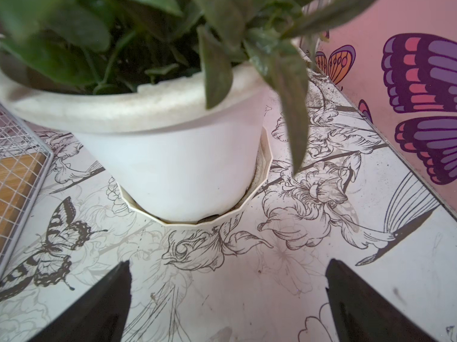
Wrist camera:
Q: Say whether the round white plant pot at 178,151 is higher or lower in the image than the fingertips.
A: Higher
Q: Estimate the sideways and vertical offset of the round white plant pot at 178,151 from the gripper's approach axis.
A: Left by 2.5 cm and up by 4.7 cm
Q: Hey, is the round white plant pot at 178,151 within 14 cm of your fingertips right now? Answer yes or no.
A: Yes
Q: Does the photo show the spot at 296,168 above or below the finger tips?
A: Above
